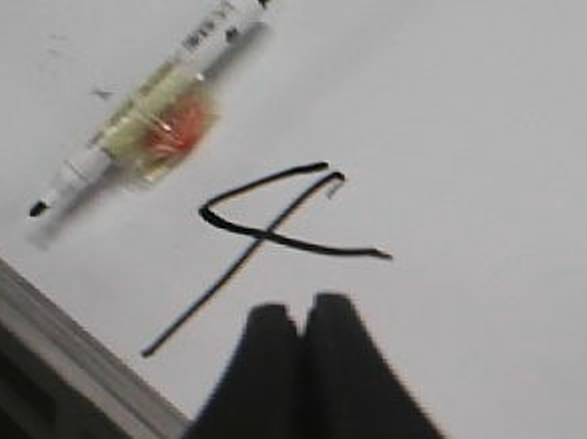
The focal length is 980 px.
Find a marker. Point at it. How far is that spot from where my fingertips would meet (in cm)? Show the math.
Where the fingertips would meet: pixel (310, 374), depth ≈ 11.7 cm
Marker: pixel (157, 127), depth ≈ 39.4 cm
Forward = object depth − fingertip depth = 39.4 − 11.7 = 27.7 cm
Right of the fingertips ≈ -6.0 cm
Down from the fingertips ≈ -2.4 cm
Distance = √(forward² + right² + down²) = √(27.7² + (-6.0)² + (-2.4)²) = 28.4 cm
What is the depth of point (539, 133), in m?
0.354
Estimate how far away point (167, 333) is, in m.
0.367
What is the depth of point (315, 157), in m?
0.381
